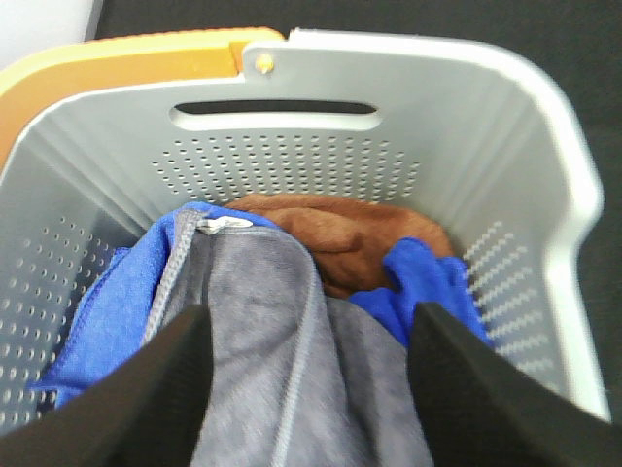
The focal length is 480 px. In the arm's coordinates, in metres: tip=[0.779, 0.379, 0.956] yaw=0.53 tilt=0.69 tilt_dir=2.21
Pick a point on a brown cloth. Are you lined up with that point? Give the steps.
Brown cloth: at (341, 228)
Spot straight below the gripper: (326, 356)
Offset right in the image ≈ 0.009 m
Offset up in the image ≈ 0.078 m
Image right, in the arm's axes = (cos(yaw), sin(yaw)) = (cos(0.53), sin(0.53)) = (0.863, 0.506)
Image up, in the arm's axes = (-sin(yaw), cos(yaw)) = (-0.506, 0.863)
Move = offset right · image right + offset up · image up = 0.009 · (0.863, 0.506) + 0.078 · (-0.506, 0.863) = (-0.032, 0.072) m
New position = tip + move = (0.779, 0.379) + (-0.032, 0.072) = (0.747, 0.451) m
Length of the move = √((-0.032)² + 0.072²) = 0.079 m
Lined up (within 0.02 m)? 0.079 ≥ 0.02, so no
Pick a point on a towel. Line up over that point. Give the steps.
Towel: at (255, 291)
Spot straight below the gripper: (326, 356)
Offset right in the image ≈ -0.041 m
Offset up in the image ≈ 0.035 m
Image right, in the arm's axes = (cos(yaw), sin(yaw)) = (cos(0.53), sin(0.53)) = (0.863, 0.506)
Image up, in the arm's axes = (-sin(yaw), cos(yaw)) = (-0.506, 0.863)
Move = offset right · image right + offset up · image up = -0.041 · (0.863, 0.506) + 0.035 · (-0.506, 0.863) = (-0.053, 0.009) m
New position = tip + move = (0.779, 0.379) + (-0.053, 0.009) = (0.726, 0.388) m
Length of the move = √((-0.053)² + 0.009²) = 0.054 m
Lined up already (within 0.02 m)? 0.054 ≥ 0.02, so no
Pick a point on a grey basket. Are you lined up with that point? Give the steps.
Grey basket: at (466, 126)
Spot straight below the gripper: (326, 356)
Offset right in the image ≈ 0.070 m
Offset up in the image ≈ 0.105 m
Image right, in the arm's axes = (cos(yaw), sin(yaw)) = (cos(0.53), sin(0.53)) = (0.863, 0.506)
Image up, in the arm's axes = (-sin(yaw), cos(yaw)) = (-0.506, 0.863)
Move = offset right · image right + offset up · image up = 0.070 · (0.863, 0.506) + 0.105 · (-0.506, 0.863) = (0.007, 0.126) m
New position = tip + move = (0.779, 0.379) + (0.007, 0.126) = (0.786, 0.505) m
Length of the move = √(0.007² + 0.126²) = 0.126 m
Lined up (within 0.02 m)? 0.126 ≥ 0.02, so no
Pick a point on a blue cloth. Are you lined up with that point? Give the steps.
Blue cloth: at (106, 301)
Spot straight below the gripper: (326, 356)
Offset right in the image ≈ -0.120 m
Offset up in the image ≈ 0.029 m
Image right, in the arm's axes = (cos(yaw), sin(yaw)) = (cos(0.53), sin(0.53)) = (0.863, 0.506)
Image up, in the arm's axes = (-sin(yaw), cos(yaw)) = (-0.506, 0.863)
Move = offset right · image right + offset up · image up = -0.120 · (0.863, 0.506) + 0.029 · (-0.506, 0.863) = (-0.118, -0.036) m
New position = tip + move = (0.779, 0.379) + (-0.118, -0.036) = (0.661, 0.343) m
Length of the move = √((-0.118)² + (-0.036)²) = 0.123 m
Lined up (within 0.02 m)? 0.123 ≥ 0.02, so no
